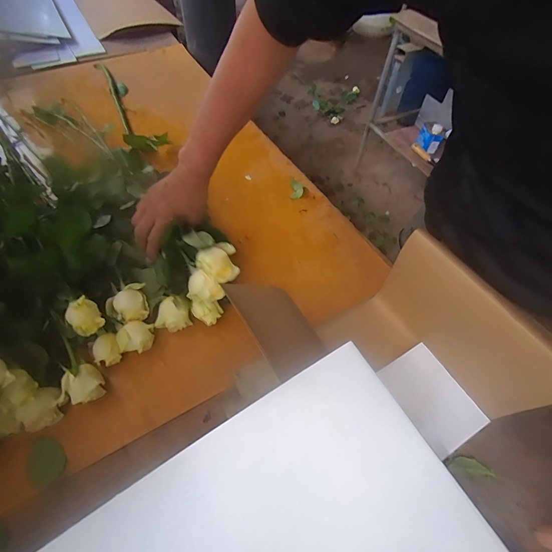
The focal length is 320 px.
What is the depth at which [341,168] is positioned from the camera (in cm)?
177.9

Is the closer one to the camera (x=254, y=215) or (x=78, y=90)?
(x=254, y=215)

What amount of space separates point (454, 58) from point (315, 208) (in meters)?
0.431

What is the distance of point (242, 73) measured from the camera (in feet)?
1.352

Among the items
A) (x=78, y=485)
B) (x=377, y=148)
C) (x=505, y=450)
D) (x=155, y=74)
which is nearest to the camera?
(x=78, y=485)

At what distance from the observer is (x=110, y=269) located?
1.627ft

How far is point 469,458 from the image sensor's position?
0.401 meters

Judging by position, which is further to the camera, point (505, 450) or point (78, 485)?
point (505, 450)

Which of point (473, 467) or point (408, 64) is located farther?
point (408, 64)

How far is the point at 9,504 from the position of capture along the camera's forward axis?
0.359m

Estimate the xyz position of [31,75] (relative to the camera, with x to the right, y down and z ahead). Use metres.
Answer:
(-0.650, -0.533, 0.853)

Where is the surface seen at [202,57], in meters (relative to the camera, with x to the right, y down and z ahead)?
(-0.240, -0.708, 1.038)

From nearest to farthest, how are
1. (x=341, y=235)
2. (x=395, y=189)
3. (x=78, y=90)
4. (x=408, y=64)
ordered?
(x=341, y=235), (x=78, y=90), (x=408, y=64), (x=395, y=189)

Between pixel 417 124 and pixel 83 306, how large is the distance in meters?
1.594

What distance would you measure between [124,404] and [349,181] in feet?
5.369

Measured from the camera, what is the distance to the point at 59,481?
14.67 inches

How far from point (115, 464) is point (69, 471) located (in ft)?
0.170

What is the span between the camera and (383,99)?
1.505m

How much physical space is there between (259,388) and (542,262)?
333 mm

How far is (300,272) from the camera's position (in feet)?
1.803

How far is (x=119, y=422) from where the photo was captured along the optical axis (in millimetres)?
411

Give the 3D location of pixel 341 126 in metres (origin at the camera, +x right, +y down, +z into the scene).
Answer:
(0.418, -0.950, 2.033)

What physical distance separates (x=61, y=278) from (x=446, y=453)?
0.547m
